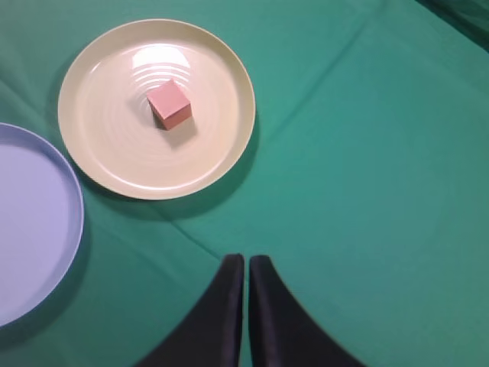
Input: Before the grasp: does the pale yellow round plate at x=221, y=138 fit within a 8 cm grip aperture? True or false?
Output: false
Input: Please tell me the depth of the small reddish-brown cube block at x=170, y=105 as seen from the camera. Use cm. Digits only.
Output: 35.3
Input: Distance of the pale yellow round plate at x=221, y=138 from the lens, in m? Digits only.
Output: 0.378
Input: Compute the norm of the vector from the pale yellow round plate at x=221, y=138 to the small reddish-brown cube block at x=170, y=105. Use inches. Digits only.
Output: 2.4
